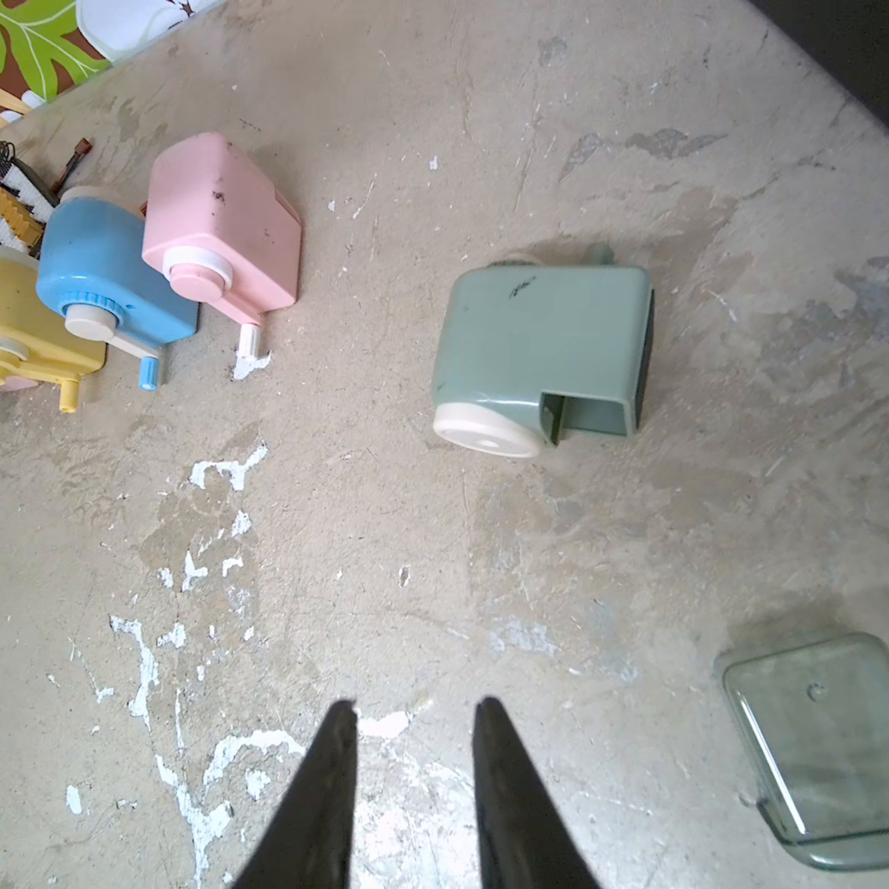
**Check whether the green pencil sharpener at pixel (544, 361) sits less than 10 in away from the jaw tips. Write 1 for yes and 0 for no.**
1

